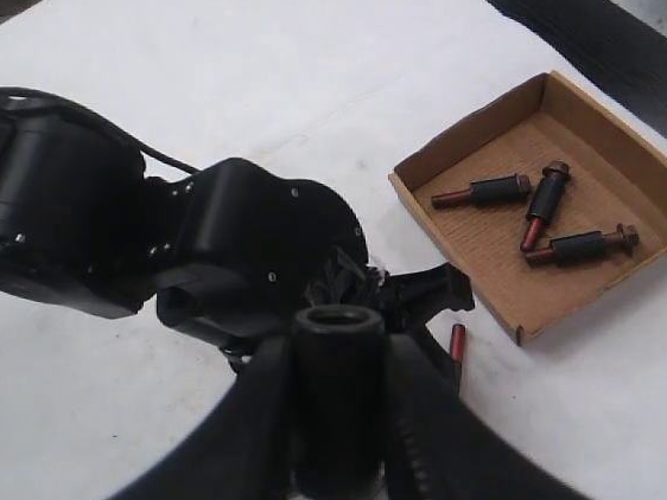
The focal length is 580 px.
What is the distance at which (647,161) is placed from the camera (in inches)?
15.83

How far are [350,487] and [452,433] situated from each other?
37mm

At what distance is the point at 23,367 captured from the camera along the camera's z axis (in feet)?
1.623

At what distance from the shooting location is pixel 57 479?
44.6 centimetres

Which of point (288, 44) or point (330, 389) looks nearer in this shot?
point (330, 389)

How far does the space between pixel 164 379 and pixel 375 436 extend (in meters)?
0.380

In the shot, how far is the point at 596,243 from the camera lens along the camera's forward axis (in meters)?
0.402

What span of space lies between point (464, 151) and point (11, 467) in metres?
0.432

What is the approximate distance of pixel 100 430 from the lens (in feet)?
1.490

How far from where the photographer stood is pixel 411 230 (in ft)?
1.512

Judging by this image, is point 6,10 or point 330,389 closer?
point 330,389

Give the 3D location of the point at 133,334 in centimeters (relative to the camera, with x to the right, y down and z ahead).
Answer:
(-16.3, 6.9, 48.2)

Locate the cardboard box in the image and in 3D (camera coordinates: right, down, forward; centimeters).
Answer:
(658, 185), at (22.7, -4.5, 40.5)

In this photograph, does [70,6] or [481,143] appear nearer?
[481,143]

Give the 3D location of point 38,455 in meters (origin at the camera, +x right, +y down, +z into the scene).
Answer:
(-0.225, 0.157, 0.459)

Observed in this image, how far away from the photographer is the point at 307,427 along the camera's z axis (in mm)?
110

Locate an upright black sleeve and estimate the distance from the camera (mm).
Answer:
(337, 398), 107 mm

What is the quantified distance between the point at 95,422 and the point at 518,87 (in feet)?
1.370

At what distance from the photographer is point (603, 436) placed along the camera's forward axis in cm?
37.0
